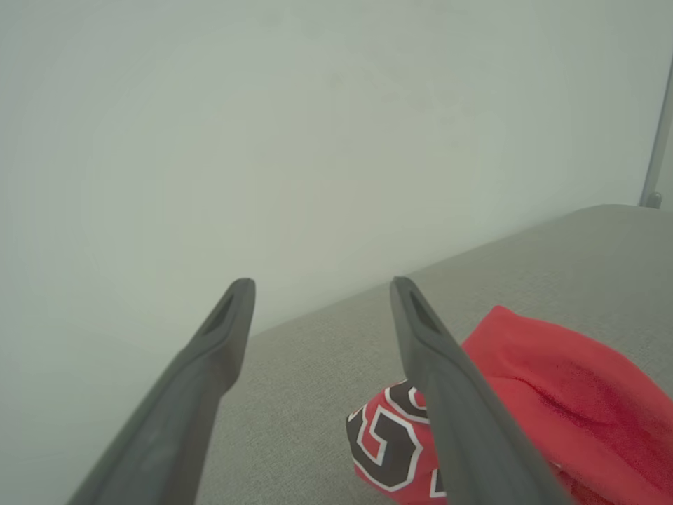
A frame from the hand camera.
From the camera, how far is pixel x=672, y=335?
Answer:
33.1 centimeters
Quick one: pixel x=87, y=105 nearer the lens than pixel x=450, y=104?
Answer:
yes
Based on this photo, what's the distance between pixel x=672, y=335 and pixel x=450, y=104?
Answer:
39.0 centimeters
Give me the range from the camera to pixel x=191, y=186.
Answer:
39.6 centimeters
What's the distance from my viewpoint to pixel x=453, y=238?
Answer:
59.1 centimeters
